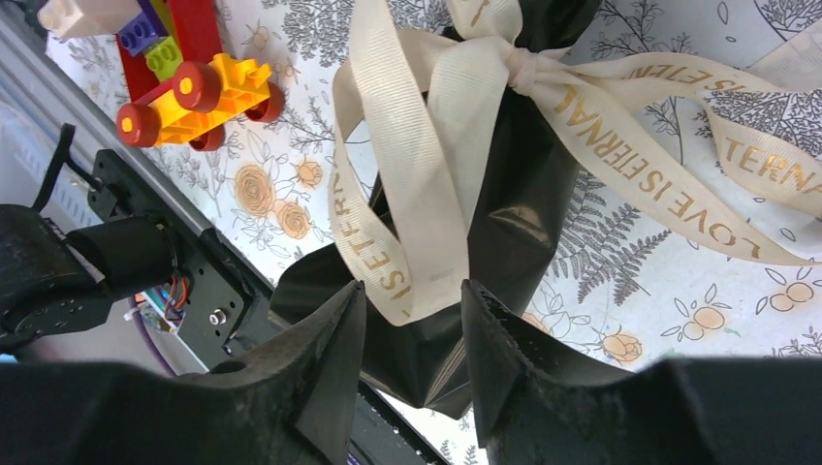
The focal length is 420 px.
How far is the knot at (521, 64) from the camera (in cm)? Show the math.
Actual span ~ 1.4 cm
Edge pixels: (517, 92), (524, 48)
Span in the image = sqrt((524 - 517)**2 + (92 - 48)**2) = 45 px
Distance = focal length * actual span / span in the image = 420 * 1.4 / 45 = 13.1 cm
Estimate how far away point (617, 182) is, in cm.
17.3
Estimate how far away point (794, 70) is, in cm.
16.9
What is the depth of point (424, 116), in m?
0.14
